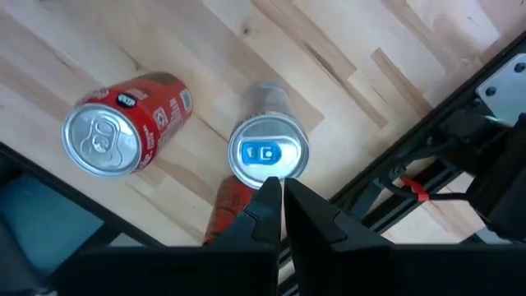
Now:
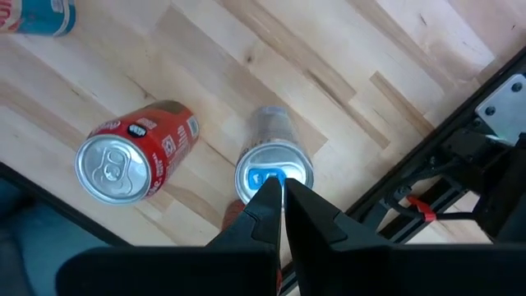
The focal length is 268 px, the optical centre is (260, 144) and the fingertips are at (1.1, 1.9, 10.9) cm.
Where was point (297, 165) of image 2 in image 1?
[293, 139]
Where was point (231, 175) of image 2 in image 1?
[224, 150]
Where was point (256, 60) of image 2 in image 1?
[253, 32]
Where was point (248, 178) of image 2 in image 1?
[242, 151]
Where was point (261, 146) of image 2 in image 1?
[256, 119]
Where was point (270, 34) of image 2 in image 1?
[269, 4]
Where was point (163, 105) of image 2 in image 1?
[155, 77]
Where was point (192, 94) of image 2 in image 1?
[186, 66]
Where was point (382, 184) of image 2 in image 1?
[377, 164]
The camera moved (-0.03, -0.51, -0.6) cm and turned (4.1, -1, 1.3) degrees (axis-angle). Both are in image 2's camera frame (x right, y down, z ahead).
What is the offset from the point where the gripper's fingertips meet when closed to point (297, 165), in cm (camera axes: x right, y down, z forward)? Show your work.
Same point in image 1: (293, 139)
Lens distortion: small
Without the rotation = (293, 139) rotated by (-4.1, 1, -1.3) degrees = (298, 157)
Shift in y = 157 - 165 = -8 px, too small to triangulate
Depth ≈ 17.4 cm
Right of the camera = (x - centre x) * depth / focal length = (297 - 260) * 17.4 / 268 = 2.4 cm
Down from the camera = (y - centre y) * depth / focal length = (165 - 144) * 17.4 / 268 = 1.4 cm
From the fingertips = (right, down, depth) - fingertips = (2.4, 1.4, 17.4) - (1.1, 1.9, 10.9) = (1.3, -0.5, 6.5) cm
Between the fingers? no
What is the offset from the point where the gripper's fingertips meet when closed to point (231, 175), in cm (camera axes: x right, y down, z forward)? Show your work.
Same point in image 1: (224, 150)
Lens distortion: small
Without the rotation = (224, 150) rotated by (-4.1, 1, -1.3) degrees = (229, 170)
Shift in y = 170 - 175 = -5 px, too small to triangulate
Depth ≈ 32.2 cm
Right of the camera = (x - centre x) * depth / focal length = (231 - 260) * 32.2 / 268 = -3.5 cm
Down from the camera = (y - centre y) * depth / focal length = (175 - 144) * 32.2 / 268 = 3.7 cm
From the fingertips = (right, down, depth) - fingertips = (-3.5, 3.7, 32.2) - (1.1, 1.9, 10.9) = (-4.6, 1.8, 21.3) cm
Between the fingers? no
